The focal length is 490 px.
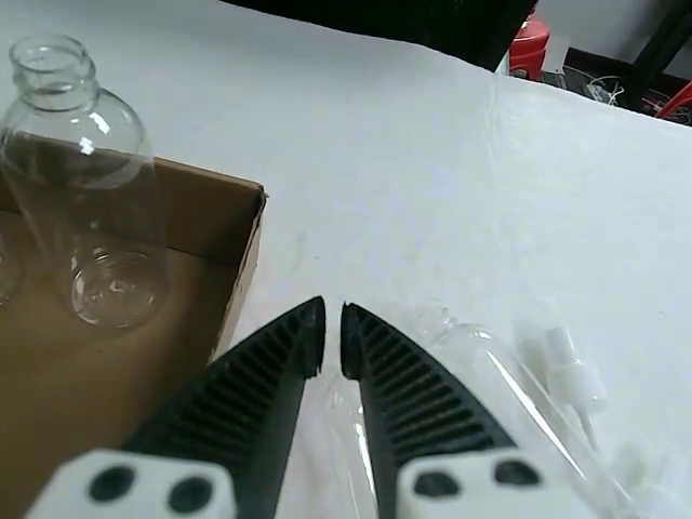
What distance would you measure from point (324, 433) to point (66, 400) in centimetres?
10.1

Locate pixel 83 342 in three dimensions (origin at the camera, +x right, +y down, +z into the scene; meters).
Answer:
(-0.114, 0.034, 0.205)

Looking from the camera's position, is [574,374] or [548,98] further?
[548,98]

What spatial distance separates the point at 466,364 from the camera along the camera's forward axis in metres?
0.237

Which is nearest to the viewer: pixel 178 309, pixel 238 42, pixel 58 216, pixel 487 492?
pixel 487 492

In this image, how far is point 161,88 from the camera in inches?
13.05

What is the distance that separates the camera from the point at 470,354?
24.2 centimetres

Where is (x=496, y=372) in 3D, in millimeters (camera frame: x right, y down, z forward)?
(69, 55, 238)

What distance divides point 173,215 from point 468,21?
400mm

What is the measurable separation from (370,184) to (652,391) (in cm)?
19.4

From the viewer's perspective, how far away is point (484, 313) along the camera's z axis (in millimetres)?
262

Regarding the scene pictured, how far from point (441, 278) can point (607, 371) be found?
96mm

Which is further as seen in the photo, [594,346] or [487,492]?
[594,346]

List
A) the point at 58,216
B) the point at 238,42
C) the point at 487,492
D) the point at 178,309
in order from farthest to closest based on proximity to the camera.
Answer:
the point at 238,42 → the point at 178,309 → the point at 58,216 → the point at 487,492

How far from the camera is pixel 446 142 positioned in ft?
1.186

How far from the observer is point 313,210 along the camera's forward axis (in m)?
0.286

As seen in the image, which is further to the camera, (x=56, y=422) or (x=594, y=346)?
(x=594, y=346)

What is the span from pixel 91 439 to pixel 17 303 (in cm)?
7.3

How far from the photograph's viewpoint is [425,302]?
25.7 cm

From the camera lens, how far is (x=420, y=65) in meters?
0.421

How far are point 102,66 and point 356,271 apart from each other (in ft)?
0.763

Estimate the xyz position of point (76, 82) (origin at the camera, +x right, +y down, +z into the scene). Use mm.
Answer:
(-78, -50, 138)

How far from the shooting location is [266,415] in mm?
92
